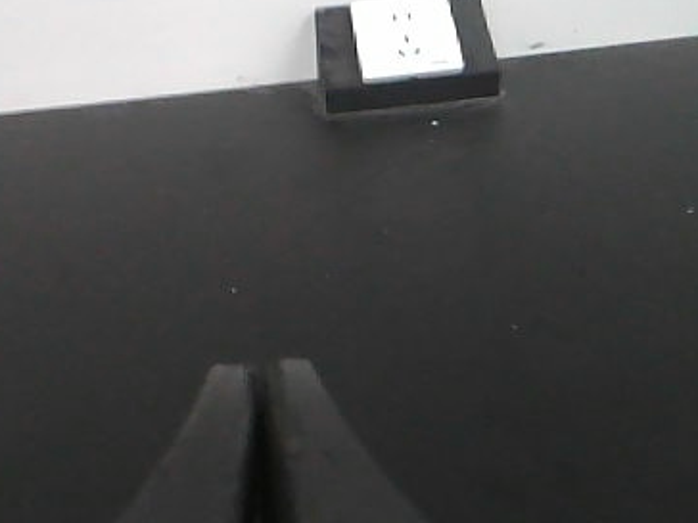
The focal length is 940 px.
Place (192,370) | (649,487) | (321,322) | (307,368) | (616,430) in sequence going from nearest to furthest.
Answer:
(307,368) → (649,487) → (616,430) → (192,370) → (321,322)

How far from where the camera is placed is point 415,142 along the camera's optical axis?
73.6cm

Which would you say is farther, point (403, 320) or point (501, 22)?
point (501, 22)

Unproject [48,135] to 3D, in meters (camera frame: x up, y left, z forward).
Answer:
(0.109, 0.258, 0.791)

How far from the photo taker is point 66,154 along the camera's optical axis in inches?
29.79

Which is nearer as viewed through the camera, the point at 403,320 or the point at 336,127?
the point at 403,320

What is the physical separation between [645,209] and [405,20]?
0.29 metres

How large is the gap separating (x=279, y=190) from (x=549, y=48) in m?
0.34

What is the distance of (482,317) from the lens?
534 millimetres

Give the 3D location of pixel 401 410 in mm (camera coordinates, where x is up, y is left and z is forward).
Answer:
(-72, -25, 471)

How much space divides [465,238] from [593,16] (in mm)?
370

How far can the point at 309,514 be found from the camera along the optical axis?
0.273 ft

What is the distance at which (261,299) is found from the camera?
56.1 centimetres

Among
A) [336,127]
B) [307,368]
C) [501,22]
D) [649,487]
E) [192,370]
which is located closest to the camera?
[307,368]

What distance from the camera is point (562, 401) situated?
47.3cm

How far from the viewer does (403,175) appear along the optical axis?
2.258 feet

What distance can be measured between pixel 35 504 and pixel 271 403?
361mm

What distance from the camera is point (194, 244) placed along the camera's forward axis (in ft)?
2.04

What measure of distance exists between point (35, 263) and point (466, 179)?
304 mm

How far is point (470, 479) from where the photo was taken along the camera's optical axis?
431 millimetres

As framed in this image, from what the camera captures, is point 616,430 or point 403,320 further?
point 403,320

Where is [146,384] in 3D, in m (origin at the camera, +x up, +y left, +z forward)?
(-0.065, 0.107, 0.497)

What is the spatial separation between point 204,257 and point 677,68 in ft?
1.52
